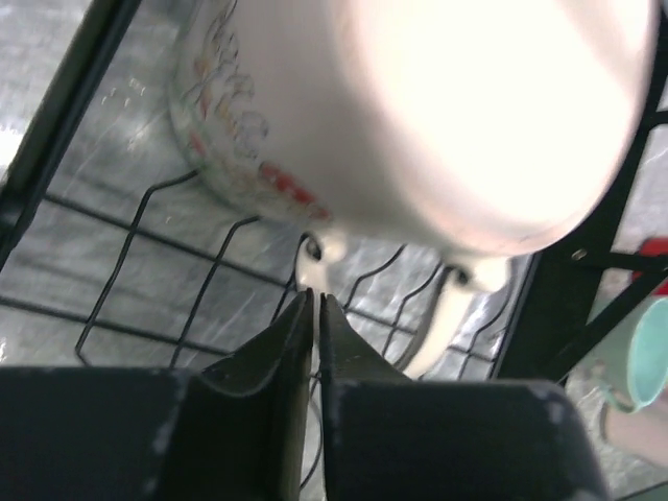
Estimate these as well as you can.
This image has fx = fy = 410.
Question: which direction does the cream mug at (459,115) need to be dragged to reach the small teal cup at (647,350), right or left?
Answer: right

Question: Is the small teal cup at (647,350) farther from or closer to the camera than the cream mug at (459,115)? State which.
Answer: farther

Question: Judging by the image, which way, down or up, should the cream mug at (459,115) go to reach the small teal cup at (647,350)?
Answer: down

